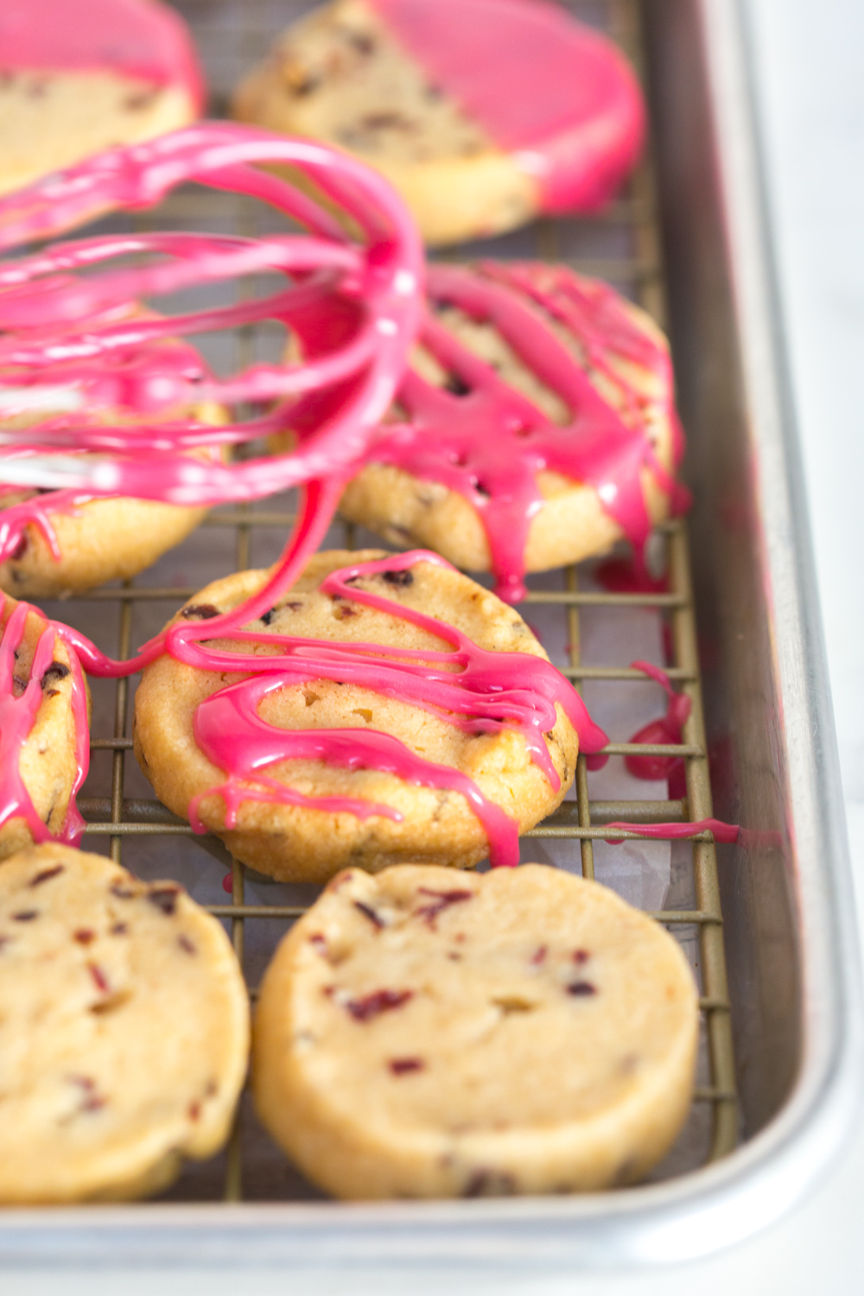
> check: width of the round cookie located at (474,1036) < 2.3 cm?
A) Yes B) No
B
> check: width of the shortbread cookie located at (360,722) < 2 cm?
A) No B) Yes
A
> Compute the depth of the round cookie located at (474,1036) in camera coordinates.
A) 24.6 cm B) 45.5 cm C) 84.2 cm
A
